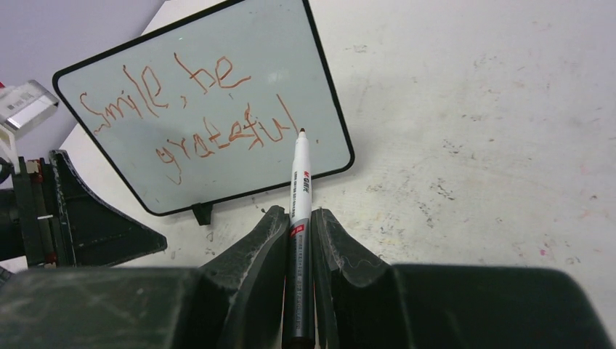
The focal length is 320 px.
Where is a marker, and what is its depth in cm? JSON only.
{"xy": [298, 315], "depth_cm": 9.4}
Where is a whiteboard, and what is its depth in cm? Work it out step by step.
Position in the image: (191, 102)
Endpoints: (174, 23), (228, 198)
Span in the image = √((228 - 174)² + (198 - 23)²) = 183 px
Actual span ≈ 21.0 cm
Depth = focal length × actual span / span in the image = 320 × 21.0 / 183 = 36.7 cm
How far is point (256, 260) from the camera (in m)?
0.080
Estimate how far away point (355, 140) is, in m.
0.421
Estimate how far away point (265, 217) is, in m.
0.124
